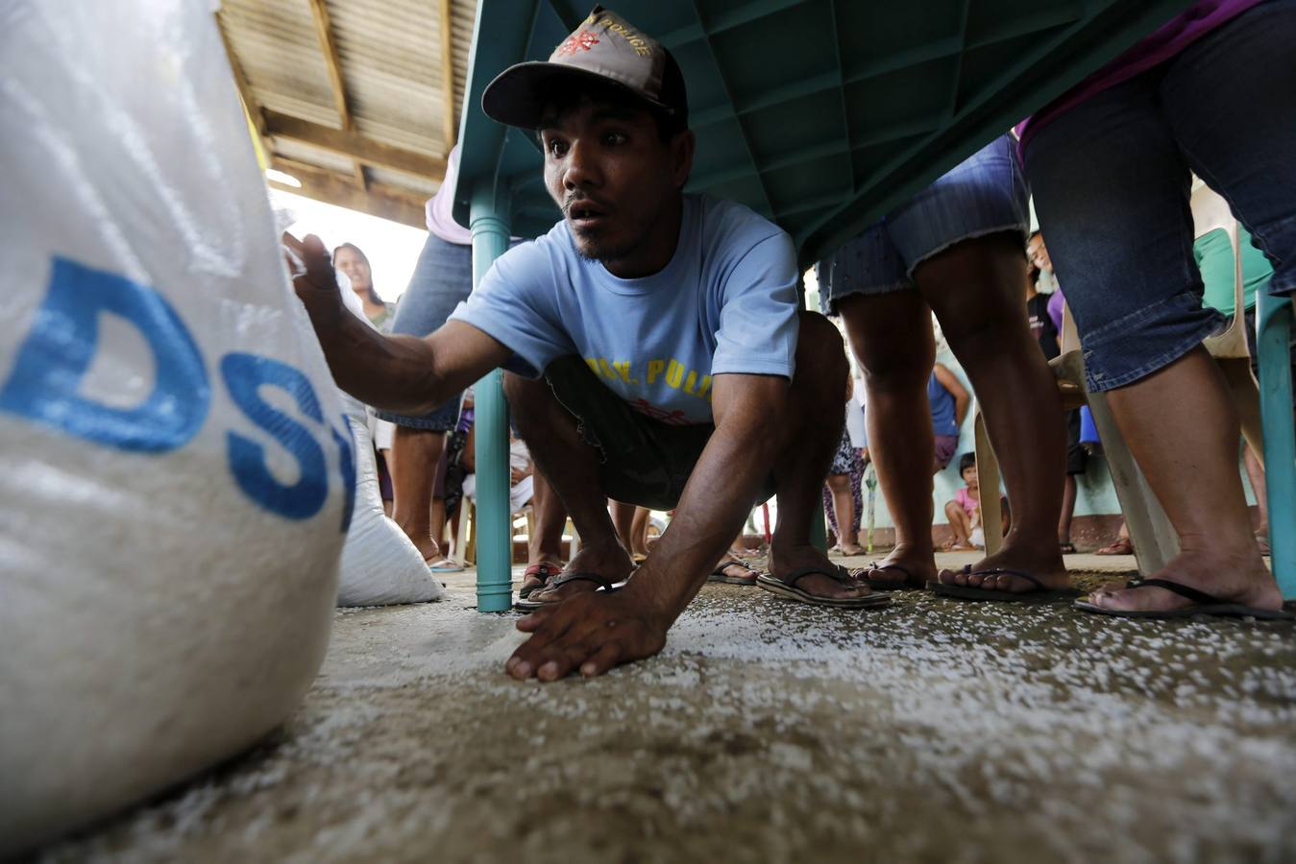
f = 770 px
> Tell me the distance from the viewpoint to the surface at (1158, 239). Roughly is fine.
About 98 cm.
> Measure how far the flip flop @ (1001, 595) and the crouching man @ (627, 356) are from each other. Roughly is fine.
About 66 cm.
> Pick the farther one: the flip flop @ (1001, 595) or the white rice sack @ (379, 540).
The white rice sack.
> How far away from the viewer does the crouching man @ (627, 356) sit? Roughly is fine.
About 117 cm.
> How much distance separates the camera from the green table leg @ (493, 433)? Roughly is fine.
About 128 cm.
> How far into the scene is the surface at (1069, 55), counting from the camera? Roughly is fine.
About 99 cm.
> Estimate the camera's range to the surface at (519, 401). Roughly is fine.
About 131 cm.
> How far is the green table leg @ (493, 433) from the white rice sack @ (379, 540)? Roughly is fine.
About 27 cm.
